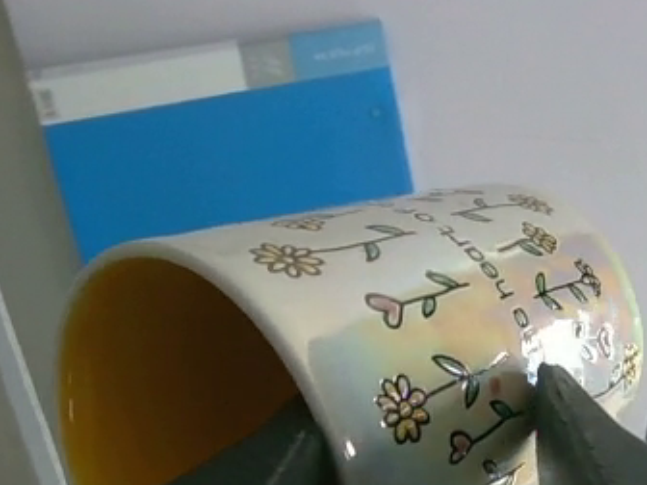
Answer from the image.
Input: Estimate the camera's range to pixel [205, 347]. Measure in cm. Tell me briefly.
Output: Roughly 17.0 cm from the viewpoint.
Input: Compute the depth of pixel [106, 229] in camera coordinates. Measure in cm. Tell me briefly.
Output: 68.7 cm, roughly.
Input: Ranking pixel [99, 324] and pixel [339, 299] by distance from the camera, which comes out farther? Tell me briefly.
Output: Farther: pixel [99, 324]
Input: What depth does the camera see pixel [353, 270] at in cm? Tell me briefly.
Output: It's about 12.8 cm away.
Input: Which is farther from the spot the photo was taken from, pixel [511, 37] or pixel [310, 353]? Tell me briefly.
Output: Pixel [511, 37] is more distant.
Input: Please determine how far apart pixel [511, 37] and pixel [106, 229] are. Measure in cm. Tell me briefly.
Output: It comes to 39.9 cm.
